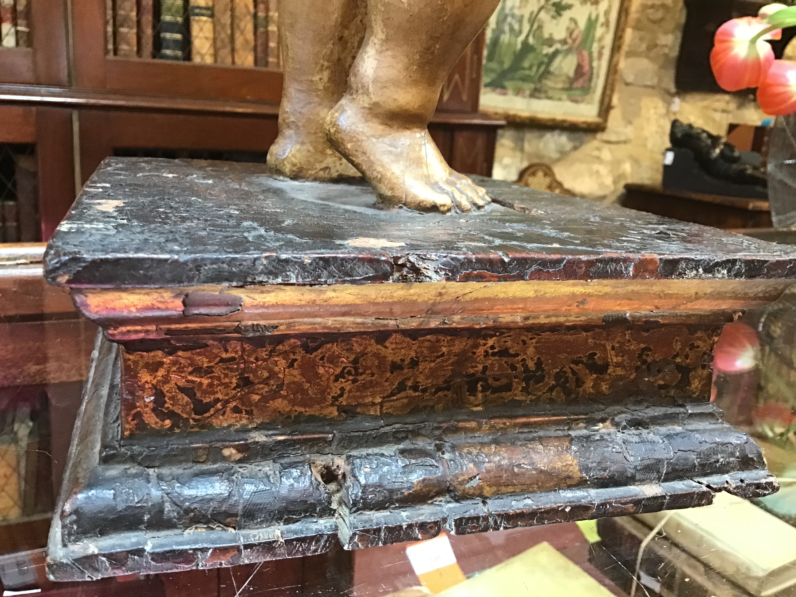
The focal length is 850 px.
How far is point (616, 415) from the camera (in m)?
0.417
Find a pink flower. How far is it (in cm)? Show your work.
Pixel: (740, 54)
Edge pixels: (733, 91), (748, 17)
Size in the image = √((748 − 733)² + (91 − 17)²) = 76 px
Physical size ≈ 5.2 cm
Depth = focal length × physical size / size in the image = 850 × 5.2 / 76 = 58.2 cm
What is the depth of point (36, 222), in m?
0.673
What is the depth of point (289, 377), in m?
0.373
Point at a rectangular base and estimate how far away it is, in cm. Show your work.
Pixel: (376, 478)
Edge pixels: (59, 500), (761, 455)
Size in the image = √((761 − 59)² + (500 − 455)²) = 703 px
Physical size ≈ 31.0 cm
Depth = focal length × physical size / size in the image = 850 × 31.0 / 703 = 37.5 cm
